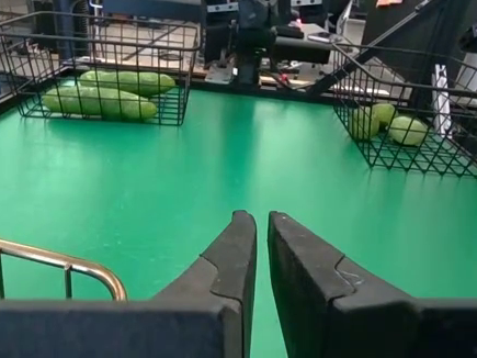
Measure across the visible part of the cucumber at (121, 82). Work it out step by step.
Physical size: about 16.3 cm
Edges: (79, 80), (174, 85)
Size in the image = sqrt((174 - 79)^2 + (85 - 80)^2) = 95 px
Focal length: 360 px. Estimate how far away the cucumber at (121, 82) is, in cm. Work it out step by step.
Depth = focal length * physical size / size in the image = 360 * 16.3 / 95 = 61.8 cm
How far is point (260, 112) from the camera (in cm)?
66.2
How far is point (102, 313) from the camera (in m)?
0.04
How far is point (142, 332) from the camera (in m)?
0.04
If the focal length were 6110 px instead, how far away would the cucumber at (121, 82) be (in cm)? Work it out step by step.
Depth = focal length * physical size / size in the image = 6110 * 16.3 / 95 = 1048.3 cm
